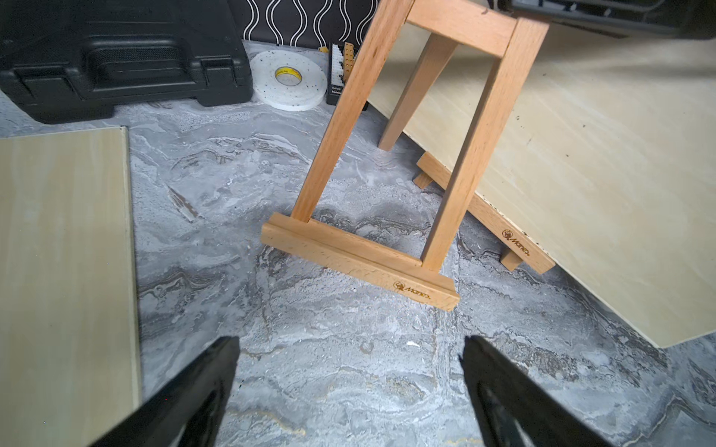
The small beech-wood tabletop easel at (361, 267) — depth? Measure in cm. Number only. 23.1
Sideways move to line up with the small beech-wood tabletop easel at (361, 267), please. Measure in cm. right by 0.7
